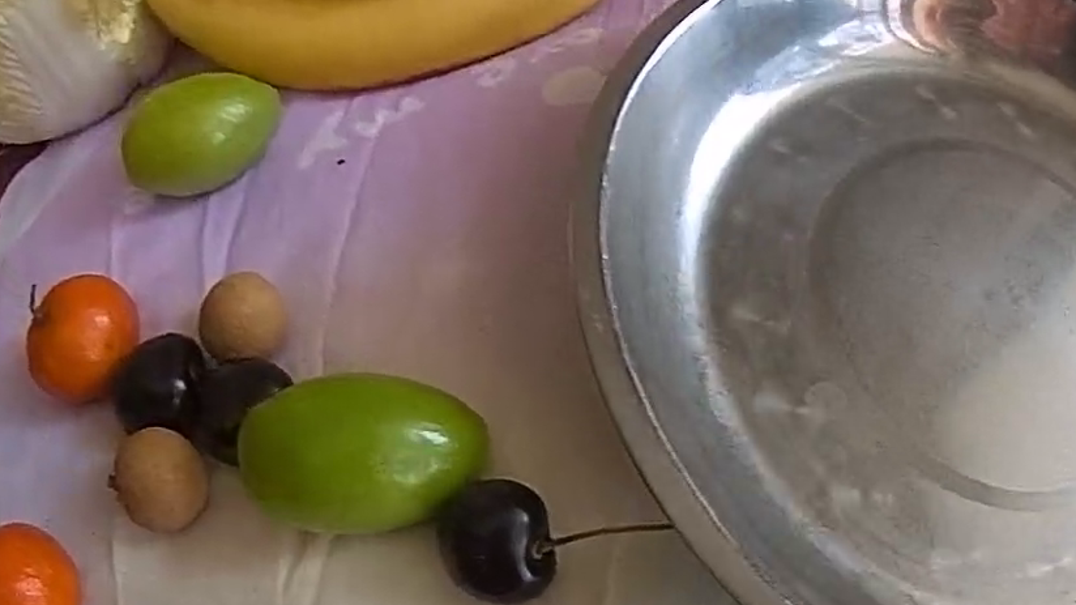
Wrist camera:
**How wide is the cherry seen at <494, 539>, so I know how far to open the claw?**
2.4 cm

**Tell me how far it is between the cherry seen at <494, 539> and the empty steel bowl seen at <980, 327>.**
14.0 cm

